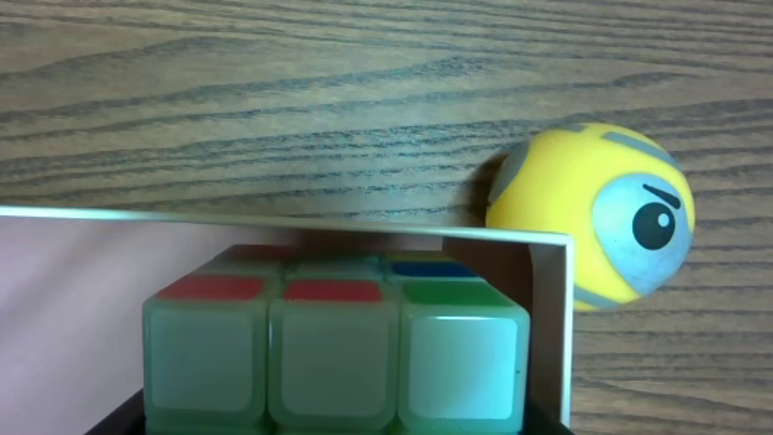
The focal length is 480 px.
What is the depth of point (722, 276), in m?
0.18
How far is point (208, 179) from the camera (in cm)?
17.9
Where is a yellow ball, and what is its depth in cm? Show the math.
Position in the image: (589, 183)
Edges: (526, 142), (671, 275)
Size in the image = √((671 - 526)² + (275 - 142)²) = 197 px
Real size ≈ 5.3 cm
Distance from the camera = focal length × real size / size in the image = 480 × 5.3 / 197 = 12.9 cm
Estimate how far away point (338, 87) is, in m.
0.18
